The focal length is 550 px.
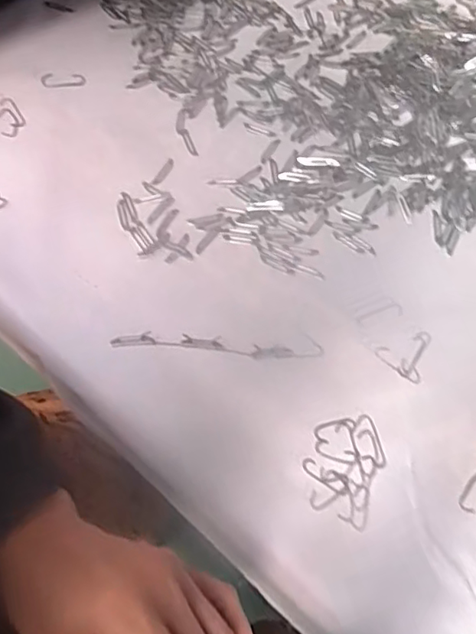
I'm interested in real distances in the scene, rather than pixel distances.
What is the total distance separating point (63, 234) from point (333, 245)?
243mm

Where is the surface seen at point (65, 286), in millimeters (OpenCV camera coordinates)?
(-146, -28, 477)

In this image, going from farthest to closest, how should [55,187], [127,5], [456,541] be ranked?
[127,5] → [55,187] → [456,541]

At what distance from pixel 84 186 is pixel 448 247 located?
1.124 feet

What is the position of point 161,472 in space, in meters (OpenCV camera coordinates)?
(-0.057, 0.113, 0.447)

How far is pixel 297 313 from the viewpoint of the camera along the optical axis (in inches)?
19.02

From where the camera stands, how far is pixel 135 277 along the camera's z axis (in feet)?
1.585

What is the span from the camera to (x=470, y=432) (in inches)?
18.10

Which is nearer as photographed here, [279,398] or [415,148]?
[279,398]

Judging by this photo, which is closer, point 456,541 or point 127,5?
point 456,541

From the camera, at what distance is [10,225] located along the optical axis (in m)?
0.493

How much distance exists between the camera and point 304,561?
0.433 m

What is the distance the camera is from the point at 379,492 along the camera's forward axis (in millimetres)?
446

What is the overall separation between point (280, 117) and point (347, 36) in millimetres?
138

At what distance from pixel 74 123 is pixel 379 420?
1.284ft

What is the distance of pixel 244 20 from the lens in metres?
0.567

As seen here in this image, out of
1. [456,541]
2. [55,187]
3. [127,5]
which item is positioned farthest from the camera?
[127,5]

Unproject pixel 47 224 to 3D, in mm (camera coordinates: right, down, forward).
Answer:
(-172, -84, 495)

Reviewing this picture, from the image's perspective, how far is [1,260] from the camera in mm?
484

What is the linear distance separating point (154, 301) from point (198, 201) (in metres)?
0.103

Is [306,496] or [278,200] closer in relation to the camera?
[306,496]

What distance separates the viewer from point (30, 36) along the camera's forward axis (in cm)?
55.0

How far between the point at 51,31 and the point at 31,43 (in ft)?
0.086
